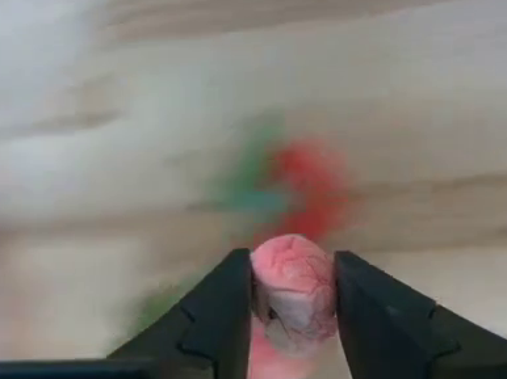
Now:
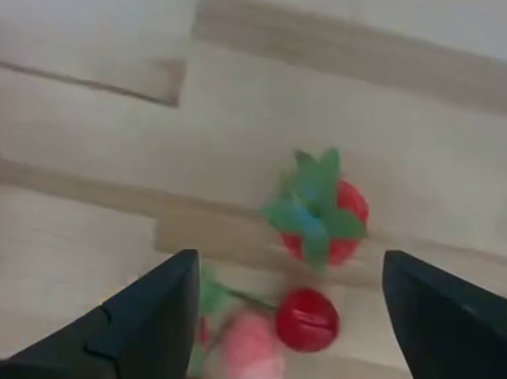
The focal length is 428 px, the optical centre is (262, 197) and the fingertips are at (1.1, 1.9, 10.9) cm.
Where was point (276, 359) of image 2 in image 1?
[290, 353]
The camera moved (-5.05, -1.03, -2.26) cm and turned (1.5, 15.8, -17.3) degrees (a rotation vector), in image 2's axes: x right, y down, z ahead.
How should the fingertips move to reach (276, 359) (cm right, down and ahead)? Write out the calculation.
Match in image 1: (290, 353)
Lens distortion: small
Corrected for the turn = (290, 353) rotated by (-1.5, -15.8, 17.3) degrees = (120, 355)
Parallax in x = 120 - 276 = -156 px
Pixels from centre = 120 - 262 = -142 px
Depth = (focal length * move right - pixels from centre * move ahead) / parallax = (428 * (-5.05) - (-142) * (-2.26)) / (-156) = (-2161.4 - 320.92) / (-156) = -2482.32 / (-156) = 15.9 cm
Right of the camera = (x - centre x) * depth / focal length = (276 - 262) * 15.9 / 428 = 0.5 cm
Down from the camera = (y - centre y) * depth / focal length = (359 - 197) * 15.9 / 428 = 6.0 cm
From the fingertips = (right, down, depth) - fingertips = (0.5, 6.0, 15.9) - (1.1, 1.9, 10.9) = (-0.6, 4.1, 5.0) cm
Between the fingers? no
